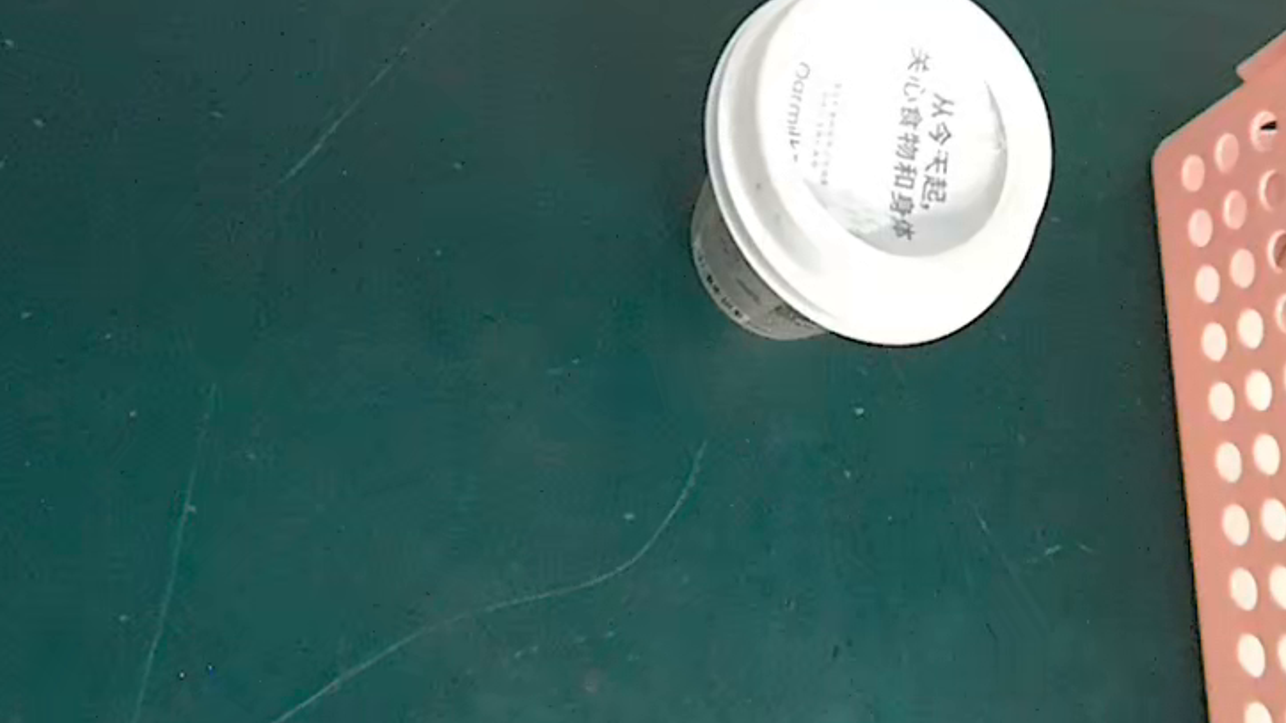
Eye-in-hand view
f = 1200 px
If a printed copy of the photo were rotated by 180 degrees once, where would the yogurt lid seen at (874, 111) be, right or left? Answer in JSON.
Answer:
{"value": "left"}
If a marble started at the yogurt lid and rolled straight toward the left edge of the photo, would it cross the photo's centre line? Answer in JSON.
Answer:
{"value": "yes"}
